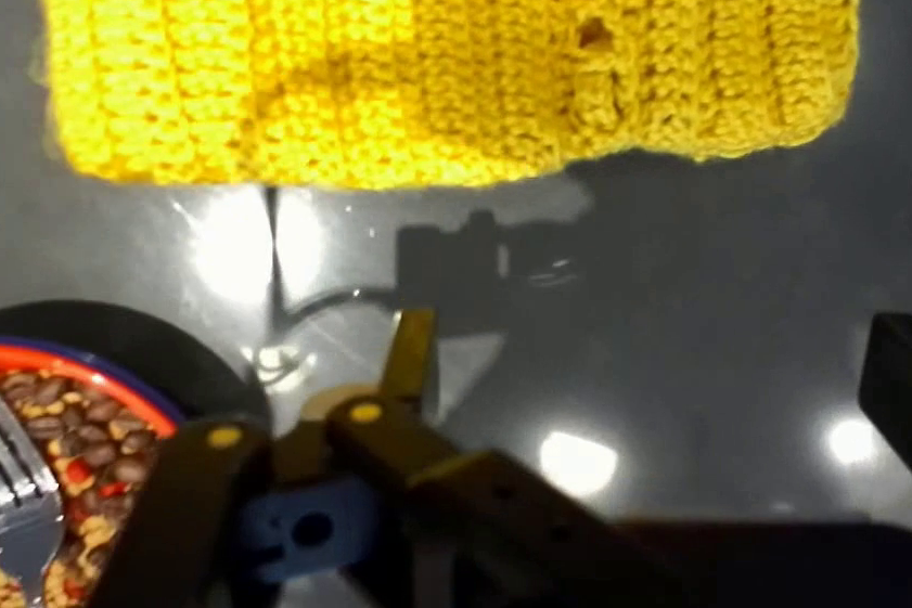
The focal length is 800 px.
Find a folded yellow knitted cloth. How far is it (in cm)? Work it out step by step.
Position in the image: (444, 29)
Opposite edges: (45, 28), (858, 28)
Size in the image = 858 - 45 = 813 px
Physical size: about 26.5 cm
Distance from the camera = focal length * physical size / size in the image = 800 * 26.5 / 813 = 26.1 cm
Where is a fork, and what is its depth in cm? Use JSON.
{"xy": [22, 529], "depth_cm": 25.5}
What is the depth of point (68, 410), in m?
0.26
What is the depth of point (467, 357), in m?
0.29
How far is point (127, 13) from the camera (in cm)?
23.7
